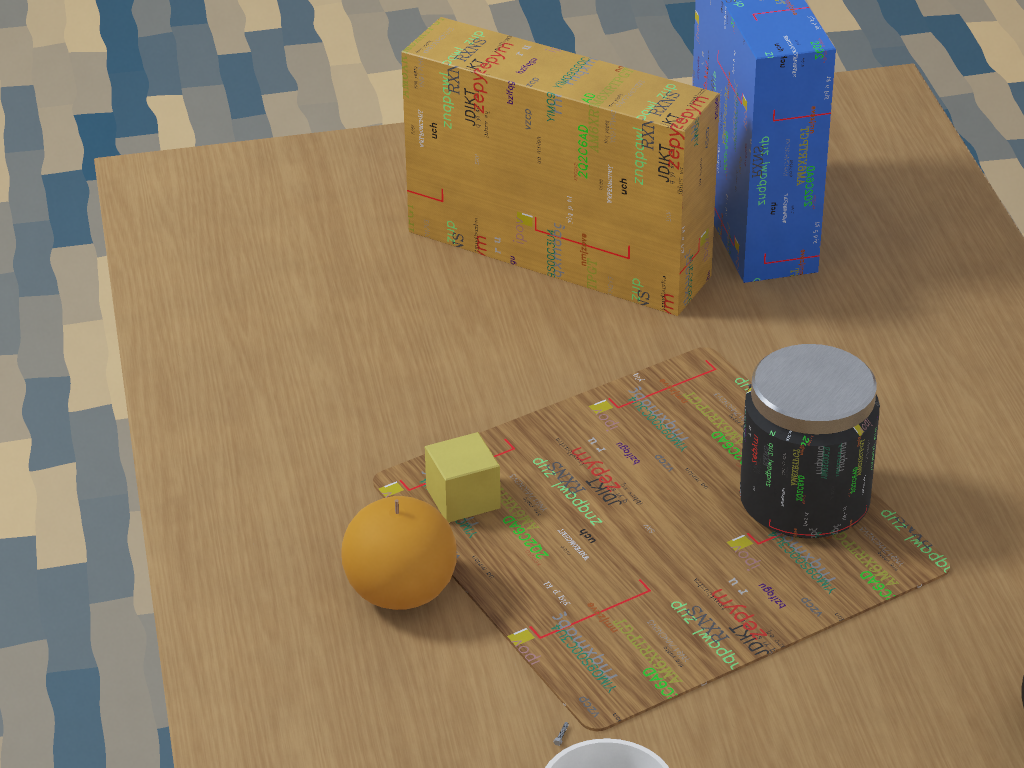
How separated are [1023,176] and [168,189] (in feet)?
5.59

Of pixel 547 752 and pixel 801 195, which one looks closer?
pixel 547 752

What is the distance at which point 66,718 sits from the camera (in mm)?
2668

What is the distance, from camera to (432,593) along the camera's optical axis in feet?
5.40

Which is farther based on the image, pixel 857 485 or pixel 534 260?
pixel 534 260

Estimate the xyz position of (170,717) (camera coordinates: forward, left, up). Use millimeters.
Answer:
(1595, 214, -209)

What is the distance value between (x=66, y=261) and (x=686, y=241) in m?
1.60

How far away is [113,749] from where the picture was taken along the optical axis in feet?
8.64

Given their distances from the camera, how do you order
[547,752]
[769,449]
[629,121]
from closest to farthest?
[547,752], [769,449], [629,121]

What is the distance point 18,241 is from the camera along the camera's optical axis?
3.36m

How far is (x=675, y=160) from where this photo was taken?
183.6 cm

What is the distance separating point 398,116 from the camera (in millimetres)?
3590

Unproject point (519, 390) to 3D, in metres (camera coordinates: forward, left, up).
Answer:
(1.851, -0.005, -0.005)

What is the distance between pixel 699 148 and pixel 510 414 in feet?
0.78

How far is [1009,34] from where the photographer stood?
3.75m

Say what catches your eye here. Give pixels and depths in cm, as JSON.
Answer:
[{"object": "jar", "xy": [809, 441], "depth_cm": 166.0}, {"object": "box", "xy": [767, 129], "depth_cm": 186.9}]

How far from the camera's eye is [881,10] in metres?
3.81

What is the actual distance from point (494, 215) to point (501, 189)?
27mm
